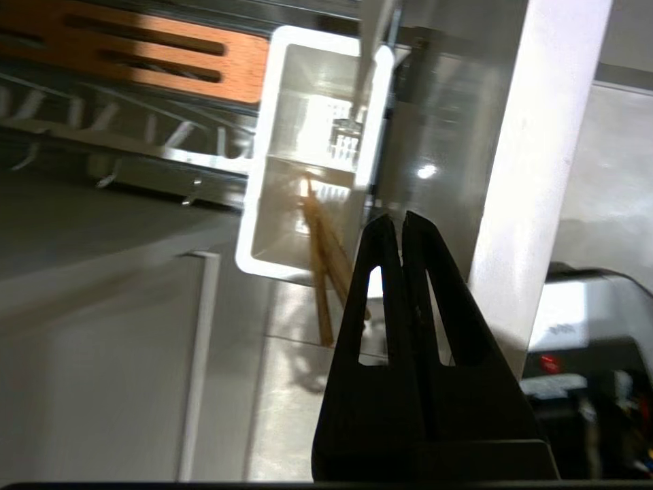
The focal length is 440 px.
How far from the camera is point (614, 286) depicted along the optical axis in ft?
1.822

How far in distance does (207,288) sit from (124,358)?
14.2 cm

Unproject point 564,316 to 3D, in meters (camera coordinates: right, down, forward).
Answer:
(0.322, 0.096, 0.574)

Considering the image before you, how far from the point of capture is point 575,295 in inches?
22.49

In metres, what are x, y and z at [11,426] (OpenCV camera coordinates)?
(-0.171, 0.099, 0.253)

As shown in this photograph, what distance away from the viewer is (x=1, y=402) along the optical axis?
24.6cm

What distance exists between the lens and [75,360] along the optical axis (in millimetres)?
298

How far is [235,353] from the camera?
649mm

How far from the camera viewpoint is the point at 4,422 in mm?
248

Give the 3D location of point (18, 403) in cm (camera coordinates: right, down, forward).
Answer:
(-17.0, 8.8, 25.6)

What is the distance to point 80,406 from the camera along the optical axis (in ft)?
1.000

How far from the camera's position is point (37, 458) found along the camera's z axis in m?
0.272

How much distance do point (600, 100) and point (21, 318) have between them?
0.948 meters

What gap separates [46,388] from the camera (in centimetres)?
27.4

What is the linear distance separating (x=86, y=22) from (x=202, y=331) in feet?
1.009
